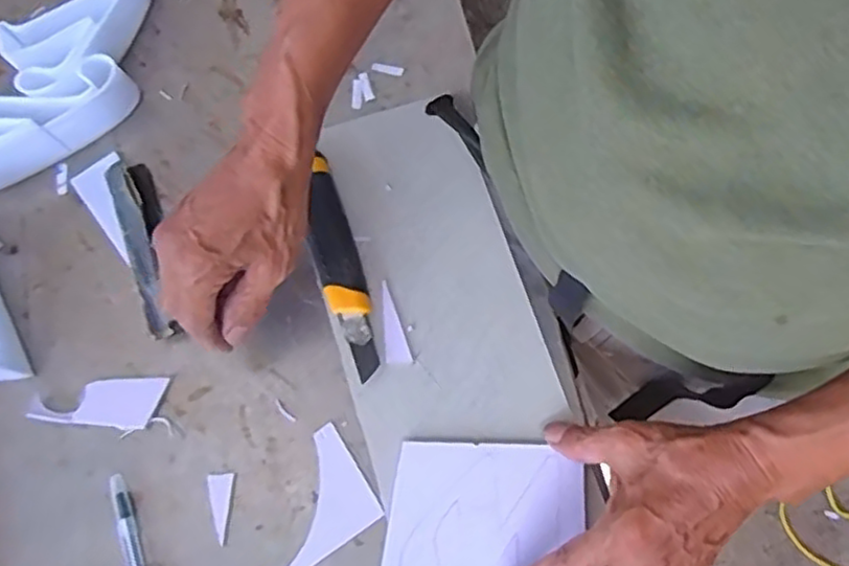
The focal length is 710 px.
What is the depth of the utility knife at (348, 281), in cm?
50.3
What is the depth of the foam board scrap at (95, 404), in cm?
48.2
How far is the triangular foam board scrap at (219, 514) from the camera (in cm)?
46.7
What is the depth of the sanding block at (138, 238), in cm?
50.7
